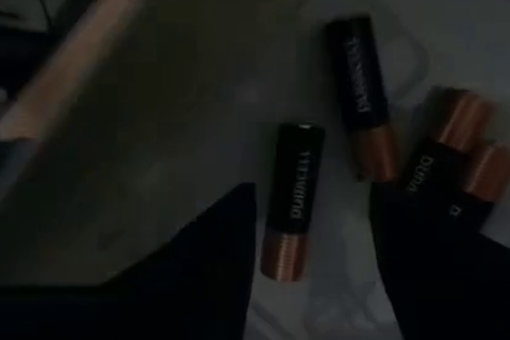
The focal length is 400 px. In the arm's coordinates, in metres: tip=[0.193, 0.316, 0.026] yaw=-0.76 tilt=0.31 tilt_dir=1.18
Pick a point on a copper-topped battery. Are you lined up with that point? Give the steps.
Copper-topped battery: at (493, 166)
Going straight down, the gripper lands at: (317, 189)
Gap right in the image ≈ 0.051 m
Gap up in the image ≈ 0.009 m
Image right, in the arm's axes = (cos(yaw), sin(yaw)) = (cos(-0.76), sin(-0.76)) = (0.725, -0.689)
Image up, in the arm's axes = (-sin(yaw), cos(yaw)) = (0.689, 0.725)
Move = gap right · image right + gap up · image up = 0.051 · (0.725, -0.689) + 0.009 · (0.689, 0.725) = (0.043, -0.029) m
Goal = tip + move = (0.193, 0.316) + (0.043, -0.029) = (0.236, 0.287) m
Distance to move = √(0.043² + (-0.029)²) = 0.052 m
Lined up (within 0.02 m)? 0.052 ≥ 0.02, so no
